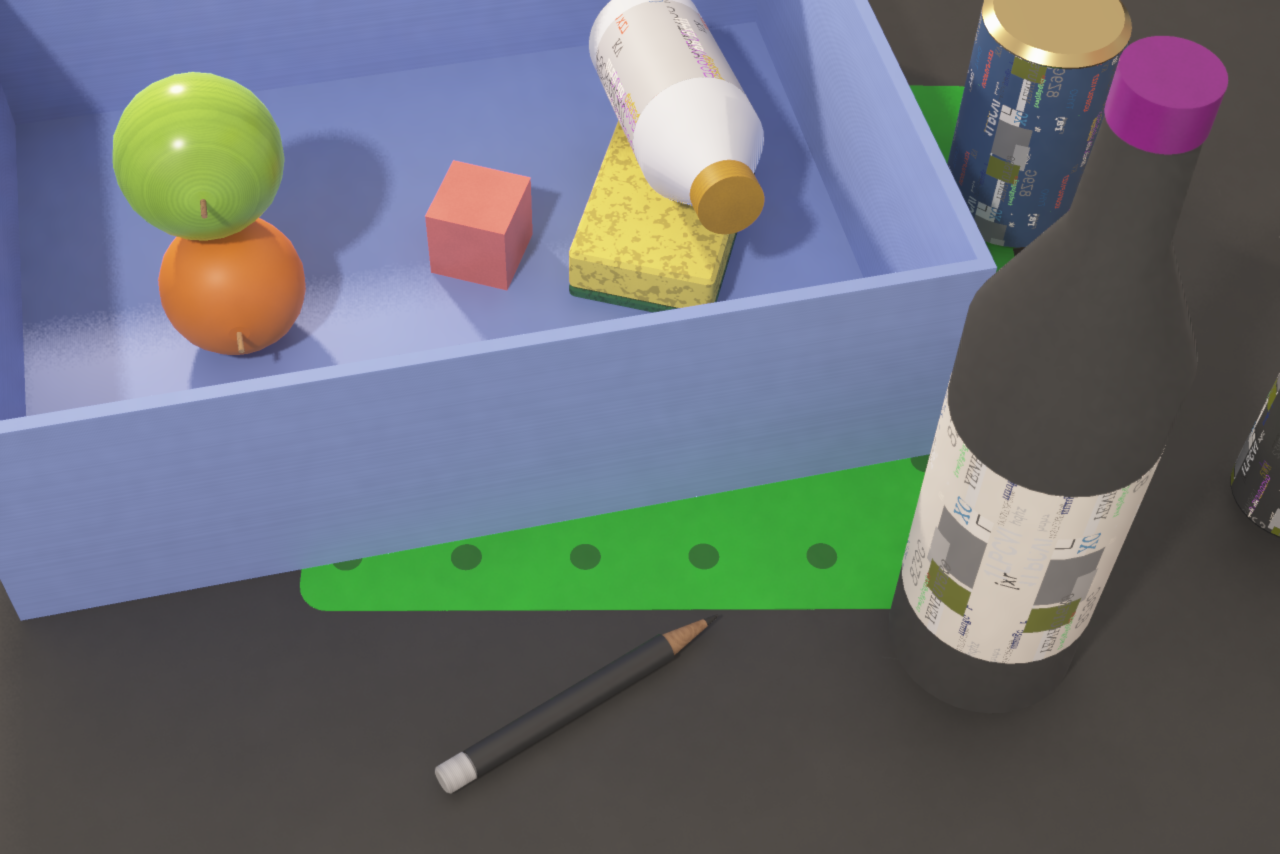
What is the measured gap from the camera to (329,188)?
2.852 ft

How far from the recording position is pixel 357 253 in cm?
84.3

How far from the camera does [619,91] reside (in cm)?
81.3

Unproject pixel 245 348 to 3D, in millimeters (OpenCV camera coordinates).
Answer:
(-174, -35, 781)

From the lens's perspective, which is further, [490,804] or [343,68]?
[343,68]

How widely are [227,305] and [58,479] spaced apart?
131 millimetres

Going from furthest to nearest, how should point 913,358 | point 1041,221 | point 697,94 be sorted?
point 1041,221 → point 697,94 → point 913,358

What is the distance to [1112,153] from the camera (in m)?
0.503

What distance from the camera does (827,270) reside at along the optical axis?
84.4 cm

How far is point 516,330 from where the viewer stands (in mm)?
817

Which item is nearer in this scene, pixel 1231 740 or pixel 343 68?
pixel 1231 740

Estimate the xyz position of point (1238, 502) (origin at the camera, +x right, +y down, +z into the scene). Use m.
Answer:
(0.259, 0.033, 0.764)

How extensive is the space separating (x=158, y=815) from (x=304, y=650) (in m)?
0.086

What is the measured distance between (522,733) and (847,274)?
0.288 metres

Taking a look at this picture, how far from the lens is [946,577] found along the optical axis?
2.135ft

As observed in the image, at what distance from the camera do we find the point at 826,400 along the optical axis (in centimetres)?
73.2

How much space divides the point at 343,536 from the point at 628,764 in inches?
5.95
